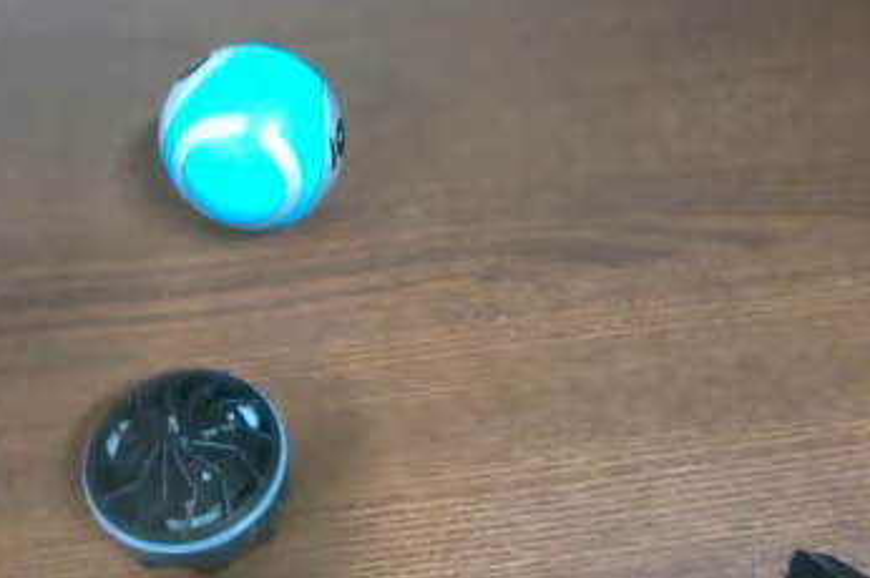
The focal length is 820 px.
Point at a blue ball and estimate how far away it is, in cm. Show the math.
Position in the image: (252, 124)
Edges: (188, 72), (318, 202)
Span in the image = √((318 − 188)² + (202 − 72)²) = 184 px
Actual span ≈ 5.7 cm
Distance from the camera = focal length × actual span / span in the image = 820 × 5.7 / 184 = 25.4 cm
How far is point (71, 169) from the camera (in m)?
0.313
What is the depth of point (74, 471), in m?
0.234
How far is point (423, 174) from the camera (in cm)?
30.4
